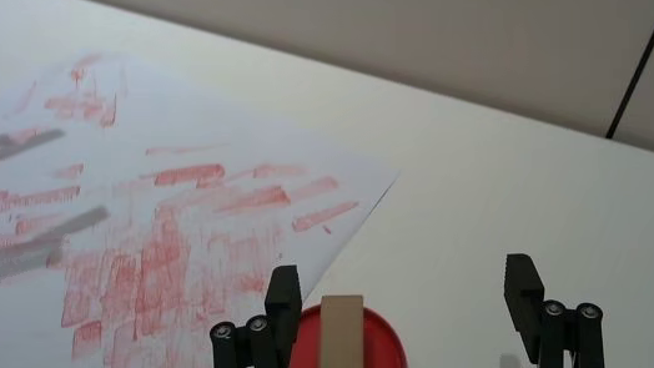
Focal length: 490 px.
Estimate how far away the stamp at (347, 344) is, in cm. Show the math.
True size ≈ 1.9 cm
Endpoints: (320, 344), (362, 344)
Size in pixels = 362 − 320 = 42 px
Distance from the camera = focal length × true size / size in pixels = 490 × 1.9 / 42 = 22.2 cm
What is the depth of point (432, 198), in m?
0.315
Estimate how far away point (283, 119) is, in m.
0.366
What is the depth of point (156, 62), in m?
0.406
